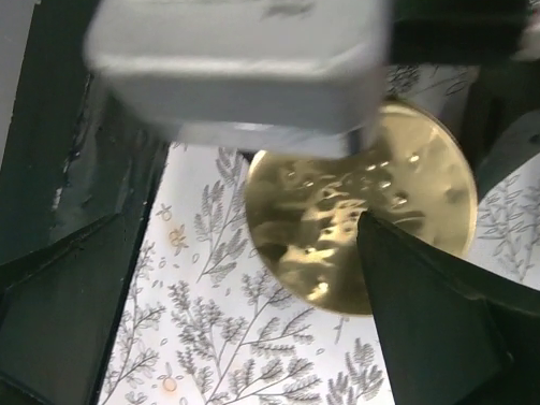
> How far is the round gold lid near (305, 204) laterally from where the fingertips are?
Right: 23 mm
